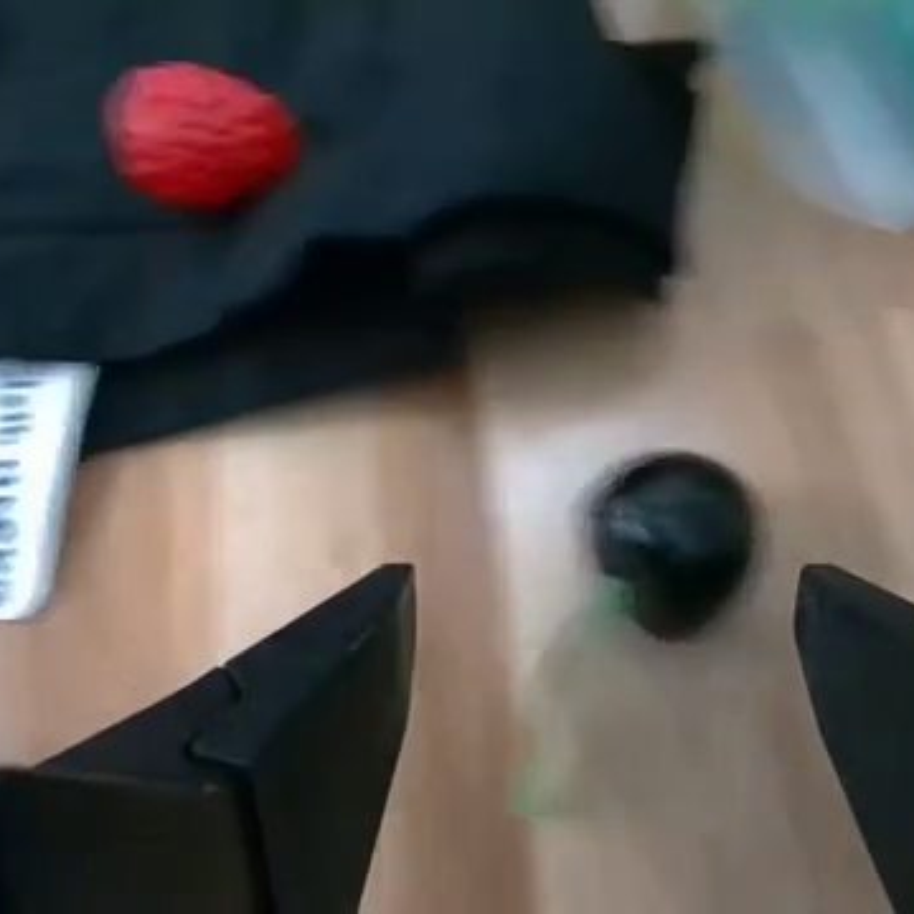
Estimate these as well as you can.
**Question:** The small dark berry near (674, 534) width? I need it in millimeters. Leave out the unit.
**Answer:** 22

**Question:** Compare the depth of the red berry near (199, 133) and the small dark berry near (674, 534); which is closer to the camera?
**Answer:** small dark berry

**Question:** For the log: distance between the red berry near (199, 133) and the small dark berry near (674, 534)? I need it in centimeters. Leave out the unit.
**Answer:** 10.0

